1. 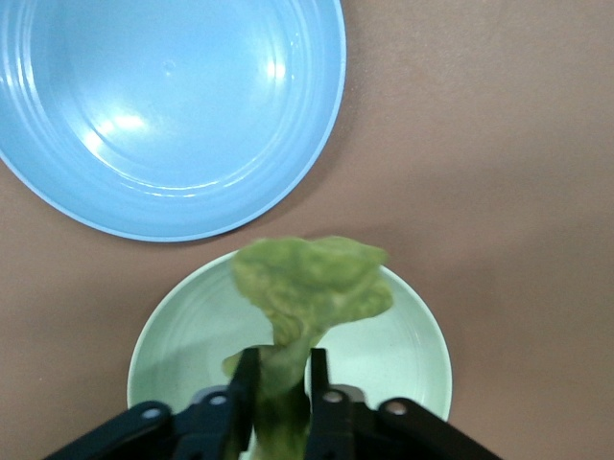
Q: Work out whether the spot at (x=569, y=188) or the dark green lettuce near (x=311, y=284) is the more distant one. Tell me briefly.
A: The spot at (x=569, y=188) is the farther one.
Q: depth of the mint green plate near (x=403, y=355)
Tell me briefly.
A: It's 241 mm away.
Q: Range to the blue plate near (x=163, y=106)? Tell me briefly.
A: Looks like 222 mm.
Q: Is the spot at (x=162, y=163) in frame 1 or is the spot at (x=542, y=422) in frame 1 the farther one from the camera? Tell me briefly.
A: It would be the spot at (x=542, y=422) in frame 1.
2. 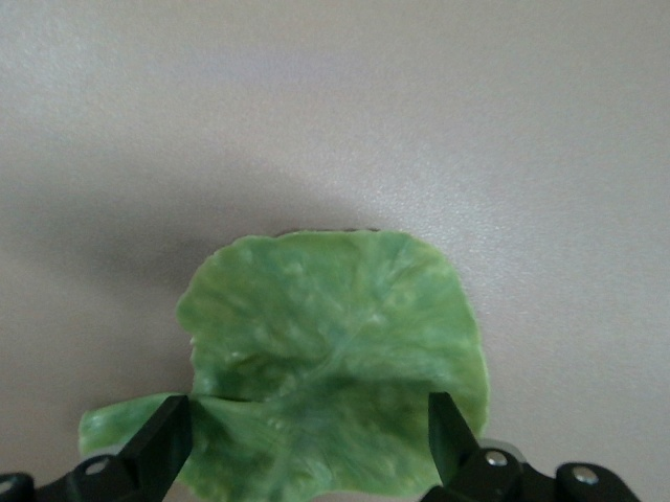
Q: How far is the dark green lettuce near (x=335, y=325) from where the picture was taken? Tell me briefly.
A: It's about 147 mm away.
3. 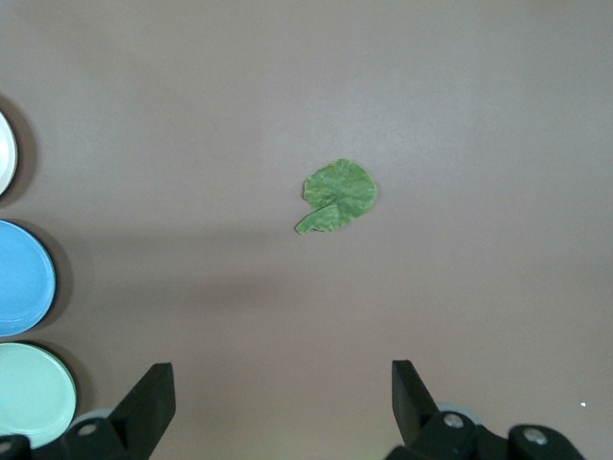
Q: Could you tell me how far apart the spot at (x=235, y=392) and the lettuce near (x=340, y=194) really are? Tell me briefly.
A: Close to 398 mm.
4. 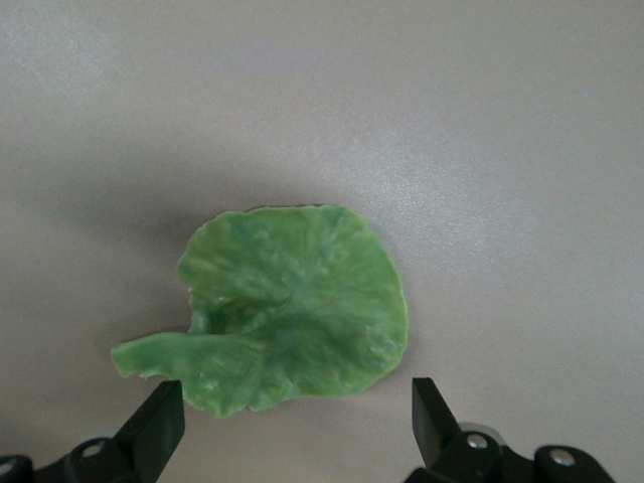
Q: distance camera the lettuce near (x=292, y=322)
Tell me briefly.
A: About 195 mm from the camera.
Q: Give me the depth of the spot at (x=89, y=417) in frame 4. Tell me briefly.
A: The depth is 203 mm.
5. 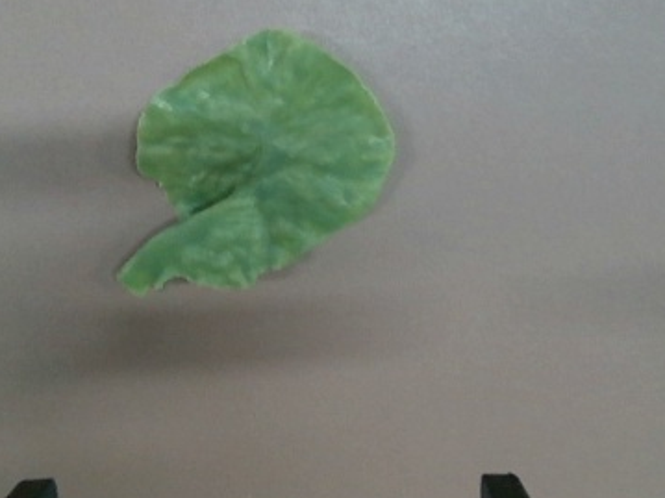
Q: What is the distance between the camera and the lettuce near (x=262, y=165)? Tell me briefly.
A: Estimated at 332 mm.
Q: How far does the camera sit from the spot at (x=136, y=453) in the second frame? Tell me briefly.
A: 113 mm, roughly.
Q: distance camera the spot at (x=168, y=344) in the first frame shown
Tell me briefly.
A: I'd say 242 mm.
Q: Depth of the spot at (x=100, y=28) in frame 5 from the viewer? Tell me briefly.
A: Close to 315 mm.
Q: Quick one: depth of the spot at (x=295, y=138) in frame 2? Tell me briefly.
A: Around 145 mm.
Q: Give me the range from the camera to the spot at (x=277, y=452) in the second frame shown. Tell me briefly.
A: Approximately 145 mm.
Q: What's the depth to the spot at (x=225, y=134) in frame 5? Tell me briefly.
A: Roughly 327 mm from the viewpoint.
